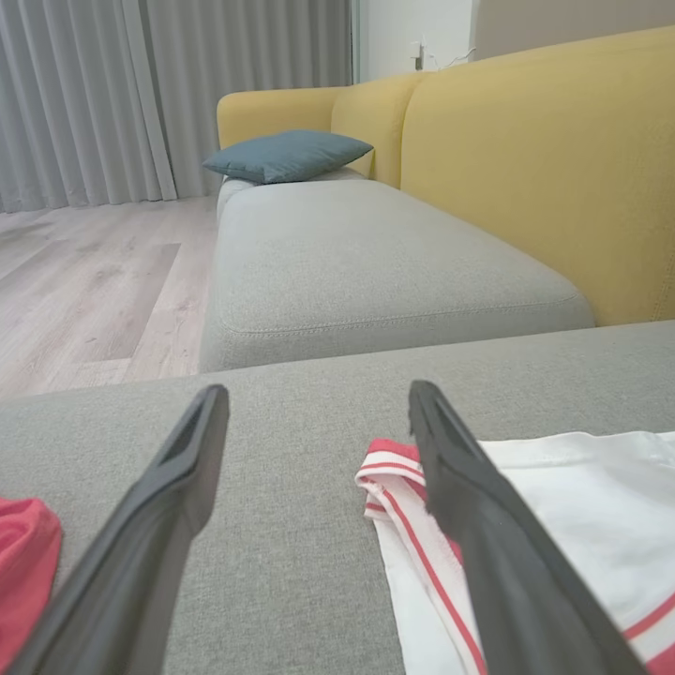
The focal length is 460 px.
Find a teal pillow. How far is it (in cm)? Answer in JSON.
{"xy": [288, 155], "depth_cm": 159.1}
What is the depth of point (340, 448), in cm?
30.7
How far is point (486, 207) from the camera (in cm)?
100.2
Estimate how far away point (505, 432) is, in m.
0.308
